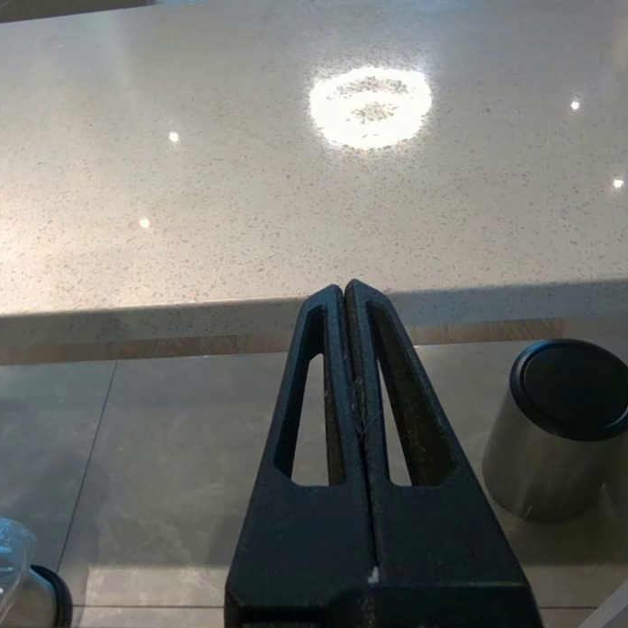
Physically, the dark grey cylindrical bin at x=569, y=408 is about 34.9 centimeters in length.
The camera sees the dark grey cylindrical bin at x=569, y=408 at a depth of 90.8 centimeters.
